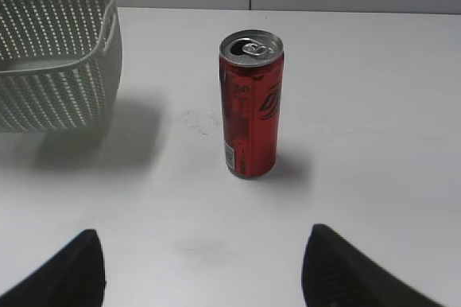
What's the spatial distance between the can at [251, 55] and the basket at [11, 37]?
A) 22.5 in
B) 4.5 in
C) 13.2 in
D) 7.7 in
-> C) 13.2 in
Can you tell me which is farther away, the can or the basket?
A) the can
B) the basket
-> B) the basket
The can: how wide?
A) 1.9 in
B) 8.7 in
C) 4.1 in
D) 0.9 in
-> A) 1.9 in
Length of the can (longest side)?
A) 3.9 in
B) 5.5 in
C) 7.9 in
D) 2.7 in
-> B) 5.5 in
